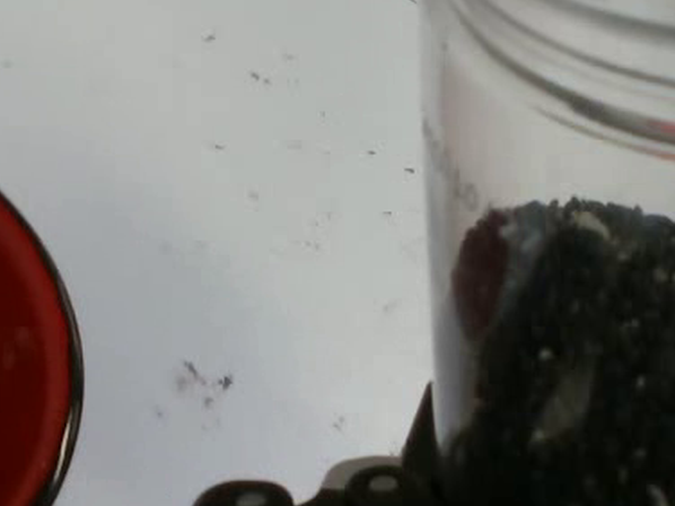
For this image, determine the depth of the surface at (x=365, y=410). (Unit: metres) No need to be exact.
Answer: Somewhere near 0.36m.
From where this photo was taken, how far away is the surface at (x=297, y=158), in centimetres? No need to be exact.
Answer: 42cm or so.
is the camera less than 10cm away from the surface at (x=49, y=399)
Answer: Nope
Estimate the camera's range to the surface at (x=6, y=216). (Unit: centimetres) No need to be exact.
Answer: Roughly 27cm.
